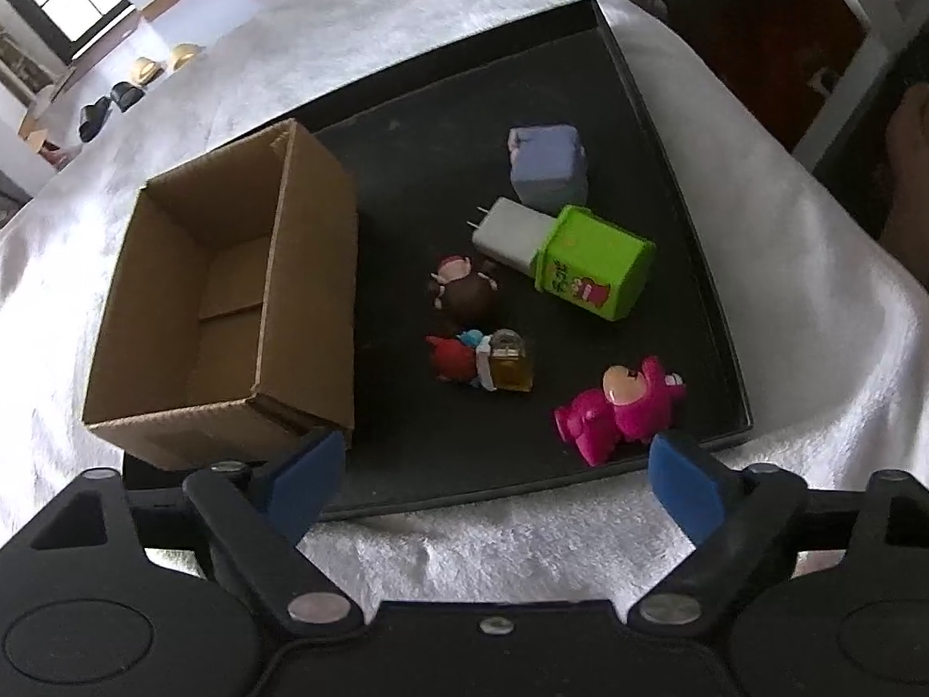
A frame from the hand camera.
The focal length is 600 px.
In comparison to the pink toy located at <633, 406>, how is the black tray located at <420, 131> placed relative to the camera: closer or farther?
farther
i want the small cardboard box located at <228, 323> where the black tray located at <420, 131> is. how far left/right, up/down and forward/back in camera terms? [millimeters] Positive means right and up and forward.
131, 141, 42
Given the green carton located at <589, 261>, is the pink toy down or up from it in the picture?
down
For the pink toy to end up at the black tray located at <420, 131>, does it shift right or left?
left
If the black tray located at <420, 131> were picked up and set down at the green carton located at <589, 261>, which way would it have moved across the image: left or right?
right
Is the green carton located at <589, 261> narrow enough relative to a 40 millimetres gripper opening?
No
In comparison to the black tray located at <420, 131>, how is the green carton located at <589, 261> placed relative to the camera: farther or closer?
closer
